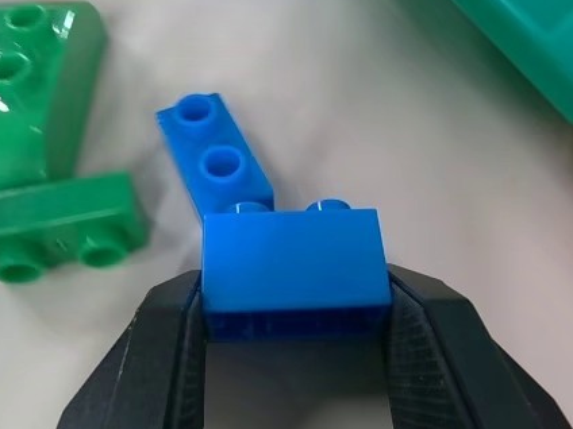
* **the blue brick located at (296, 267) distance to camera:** 0.09 m
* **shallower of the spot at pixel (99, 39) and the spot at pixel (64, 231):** The spot at pixel (64, 231)
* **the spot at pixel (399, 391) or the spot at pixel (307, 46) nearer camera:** The spot at pixel (399, 391)
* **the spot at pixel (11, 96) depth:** 0.11 m
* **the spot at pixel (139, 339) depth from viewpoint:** 0.07 m
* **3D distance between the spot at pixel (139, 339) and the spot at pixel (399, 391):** 0.04 m
